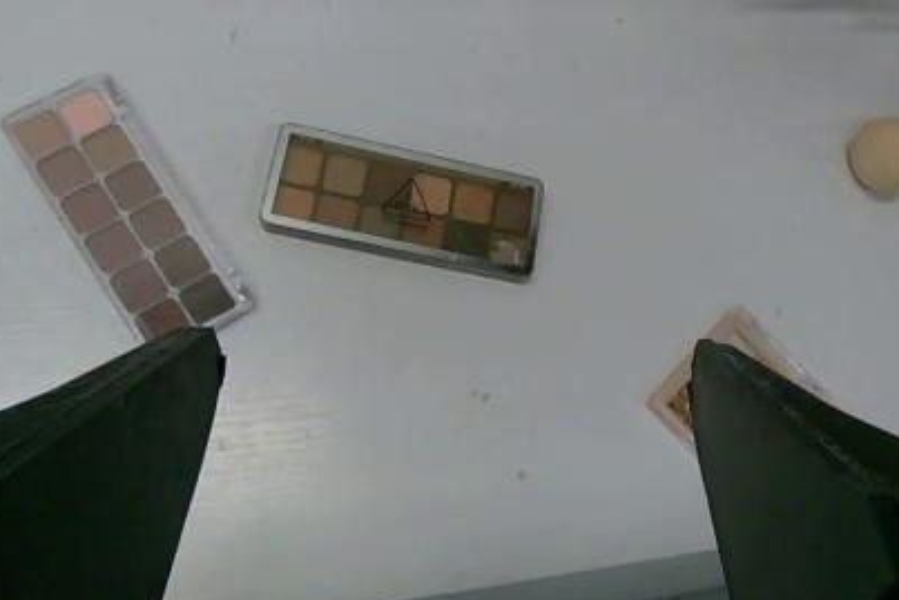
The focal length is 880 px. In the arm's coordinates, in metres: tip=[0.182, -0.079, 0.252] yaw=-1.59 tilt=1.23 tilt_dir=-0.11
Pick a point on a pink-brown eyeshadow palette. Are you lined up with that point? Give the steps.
Pink-brown eyeshadow palette: at (90, 155)
Spot straight below the gripper: (337, 478)
Offset right in the picture ≈ -0.119 m
Offset up in the picture ≈ 0.138 m
Picture right, in the arm's axes = (cos(yaw), sin(yaw)) = (cos(-1.59), sin(-1.59)) = (-0.019, -1.000)
Picture up, in the arm's axes = (-sin(yaw), cos(yaw)) = (1.000, -0.019)
Move = offset right · picture right + offset up · picture up = -0.119 · (-0.019, -1.000) + 0.138 · (1.000, -0.019) = (0.140, 0.116) m
New position = tip + move = (0.182, -0.079) + (0.140, 0.116) = (0.322, 0.037) m
Distance to move = √(0.140² + 0.116²) = 0.182 m
Lined up (within 0.02 m)? 0.182 ≥ 0.02, so no
